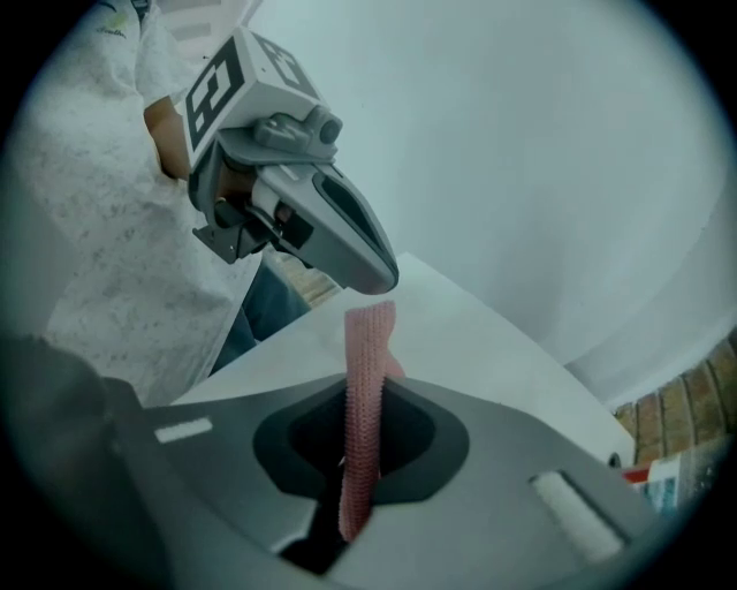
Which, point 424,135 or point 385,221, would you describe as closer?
point 424,135

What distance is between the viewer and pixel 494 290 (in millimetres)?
424

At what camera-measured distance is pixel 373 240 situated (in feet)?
0.400

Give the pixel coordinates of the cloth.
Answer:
(369, 357)

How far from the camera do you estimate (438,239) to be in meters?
0.485

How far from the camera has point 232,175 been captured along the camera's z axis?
7.9cm

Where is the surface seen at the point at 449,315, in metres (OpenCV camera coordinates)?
(0.107, 0.035, 0.220)

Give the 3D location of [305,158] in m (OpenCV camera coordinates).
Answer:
(-0.044, -0.089, 0.099)

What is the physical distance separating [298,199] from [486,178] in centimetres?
43.8

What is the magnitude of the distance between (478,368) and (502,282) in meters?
0.340

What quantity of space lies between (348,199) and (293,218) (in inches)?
2.21

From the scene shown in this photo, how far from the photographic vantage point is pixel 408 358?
0.177 meters

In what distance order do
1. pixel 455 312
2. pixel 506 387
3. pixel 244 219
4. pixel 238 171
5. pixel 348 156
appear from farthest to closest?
1. pixel 348 156
2. pixel 455 312
3. pixel 506 387
4. pixel 244 219
5. pixel 238 171

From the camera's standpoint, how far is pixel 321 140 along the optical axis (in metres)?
0.102

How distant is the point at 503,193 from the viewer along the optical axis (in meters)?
0.302

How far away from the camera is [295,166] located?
0.303 ft

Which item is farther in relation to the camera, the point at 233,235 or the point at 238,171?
the point at 233,235

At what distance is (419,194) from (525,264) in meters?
0.342
